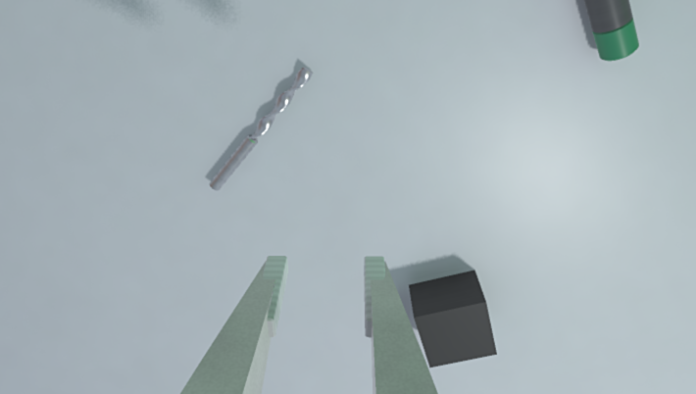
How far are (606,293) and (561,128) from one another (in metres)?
0.128

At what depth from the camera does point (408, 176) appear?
25.6cm

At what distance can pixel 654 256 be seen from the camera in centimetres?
28.4

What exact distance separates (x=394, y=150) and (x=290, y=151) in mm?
55

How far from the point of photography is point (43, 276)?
29.4cm

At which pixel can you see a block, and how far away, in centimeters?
(452,319), 27.3 centimeters

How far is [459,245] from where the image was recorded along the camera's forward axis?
280 mm

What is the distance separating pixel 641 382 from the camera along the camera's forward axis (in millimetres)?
347

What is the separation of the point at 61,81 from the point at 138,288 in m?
0.134

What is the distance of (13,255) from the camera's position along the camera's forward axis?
0.936ft

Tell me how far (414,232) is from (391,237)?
0.045 feet

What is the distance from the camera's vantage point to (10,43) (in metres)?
0.220

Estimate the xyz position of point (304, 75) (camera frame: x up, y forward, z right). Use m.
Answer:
(0.058, 0.222, -0.021)

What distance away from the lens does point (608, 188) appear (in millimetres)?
259

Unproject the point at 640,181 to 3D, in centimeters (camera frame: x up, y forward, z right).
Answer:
(0.8, 25.7, 16.3)
